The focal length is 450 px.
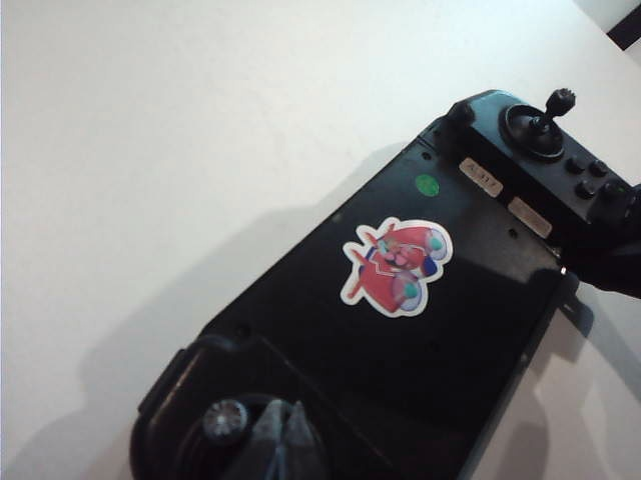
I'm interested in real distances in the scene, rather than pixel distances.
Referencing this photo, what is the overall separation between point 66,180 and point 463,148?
0.15 m

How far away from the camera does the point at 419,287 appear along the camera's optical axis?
0.15 meters

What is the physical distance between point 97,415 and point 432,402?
9.5 centimetres

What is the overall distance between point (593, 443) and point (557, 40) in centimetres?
26.6

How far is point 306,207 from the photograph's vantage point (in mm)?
184

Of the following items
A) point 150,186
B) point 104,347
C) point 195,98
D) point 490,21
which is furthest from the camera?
point 490,21

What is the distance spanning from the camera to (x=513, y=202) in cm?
18.7

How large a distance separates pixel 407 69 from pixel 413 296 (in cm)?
14.5

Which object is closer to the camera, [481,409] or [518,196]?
[481,409]

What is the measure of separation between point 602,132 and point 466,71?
107 millimetres

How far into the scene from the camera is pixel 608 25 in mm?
939

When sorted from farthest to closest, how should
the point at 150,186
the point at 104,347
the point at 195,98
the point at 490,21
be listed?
the point at 490,21 > the point at 195,98 > the point at 150,186 > the point at 104,347

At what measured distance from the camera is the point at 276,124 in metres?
0.20

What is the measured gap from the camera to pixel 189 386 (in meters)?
0.11

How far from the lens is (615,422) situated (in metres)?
0.20

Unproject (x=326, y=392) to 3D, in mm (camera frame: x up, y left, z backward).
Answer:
(-41, 1, -124)

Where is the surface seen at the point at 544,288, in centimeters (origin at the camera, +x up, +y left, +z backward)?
(-1.8, -8.0, -17.0)

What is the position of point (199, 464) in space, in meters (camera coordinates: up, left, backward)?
(-0.049, 0.028, -0.100)

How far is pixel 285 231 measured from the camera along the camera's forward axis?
17.5 cm

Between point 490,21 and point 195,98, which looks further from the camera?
point 490,21

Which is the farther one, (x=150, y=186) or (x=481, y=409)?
(x=150, y=186)

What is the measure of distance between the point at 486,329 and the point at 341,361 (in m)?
0.05

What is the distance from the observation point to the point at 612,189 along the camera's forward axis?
0.635ft
